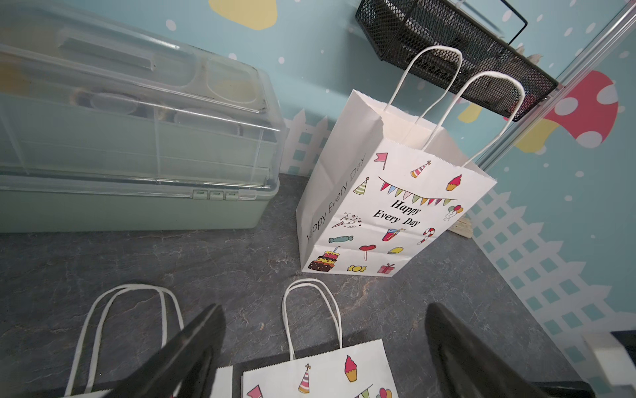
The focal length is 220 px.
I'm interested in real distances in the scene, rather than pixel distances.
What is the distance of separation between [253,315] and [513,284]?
31.65 inches

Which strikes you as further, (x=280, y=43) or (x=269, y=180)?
(x=280, y=43)

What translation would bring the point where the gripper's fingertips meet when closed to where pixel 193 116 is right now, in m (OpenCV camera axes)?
(-0.147, -0.133, 0.160)

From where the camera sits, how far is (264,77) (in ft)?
1.253

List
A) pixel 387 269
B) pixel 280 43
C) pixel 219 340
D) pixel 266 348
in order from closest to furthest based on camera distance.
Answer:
1. pixel 219 340
2. pixel 266 348
3. pixel 280 43
4. pixel 387 269

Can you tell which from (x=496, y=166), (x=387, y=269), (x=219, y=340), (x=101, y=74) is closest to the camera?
(x=219, y=340)

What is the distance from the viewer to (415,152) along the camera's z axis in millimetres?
271

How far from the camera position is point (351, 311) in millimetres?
391

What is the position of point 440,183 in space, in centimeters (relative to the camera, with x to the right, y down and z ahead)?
(16.6, -1.2, 30.9)

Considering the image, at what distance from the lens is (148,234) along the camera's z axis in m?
0.340

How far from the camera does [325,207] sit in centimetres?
36.3

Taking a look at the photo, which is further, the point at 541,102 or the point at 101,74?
the point at 541,102

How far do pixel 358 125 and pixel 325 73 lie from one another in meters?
0.206

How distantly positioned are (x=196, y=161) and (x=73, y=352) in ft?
0.735

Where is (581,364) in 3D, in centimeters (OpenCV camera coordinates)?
(65.9, 40.7, 56.1)

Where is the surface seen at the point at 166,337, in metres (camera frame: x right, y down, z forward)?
(-0.187, 0.164, 0.269)

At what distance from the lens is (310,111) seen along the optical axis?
1.699 ft

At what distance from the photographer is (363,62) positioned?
0.475 metres

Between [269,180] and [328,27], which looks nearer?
[269,180]

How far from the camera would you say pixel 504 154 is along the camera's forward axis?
0.750 meters

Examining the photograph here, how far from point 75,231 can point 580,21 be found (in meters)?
1.078

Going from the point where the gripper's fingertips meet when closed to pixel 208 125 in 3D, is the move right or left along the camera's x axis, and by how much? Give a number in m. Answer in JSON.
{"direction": "left", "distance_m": 0.133}

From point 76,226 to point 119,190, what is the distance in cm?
9.3

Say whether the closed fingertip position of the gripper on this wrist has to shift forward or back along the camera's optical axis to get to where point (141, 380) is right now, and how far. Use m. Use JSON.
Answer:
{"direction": "back", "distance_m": 0.034}

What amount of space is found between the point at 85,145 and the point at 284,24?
0.337m

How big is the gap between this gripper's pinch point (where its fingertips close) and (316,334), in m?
0.291

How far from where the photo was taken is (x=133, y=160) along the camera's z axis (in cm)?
25.5
